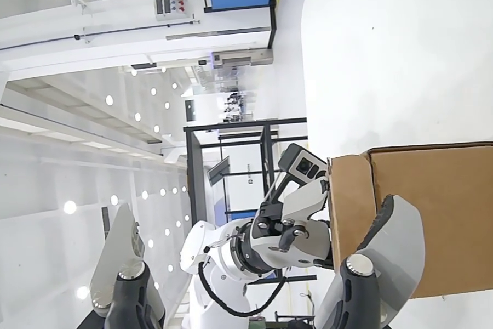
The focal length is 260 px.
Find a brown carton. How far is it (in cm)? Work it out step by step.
Pixel: (461, 189)
Opposite edges: (418, 145), (430, 295)
Size in the image = sqrt((430 - 418)^2 + (295 - 145)^2) = 150 px
Actual size ≈ 8.4 cm
Depth = focal length * actual size / size in the image = 260 * 8.4 / 150 = 14.6 cm
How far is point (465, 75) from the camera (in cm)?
16.0
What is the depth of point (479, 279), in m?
0.138
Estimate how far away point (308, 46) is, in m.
0.505
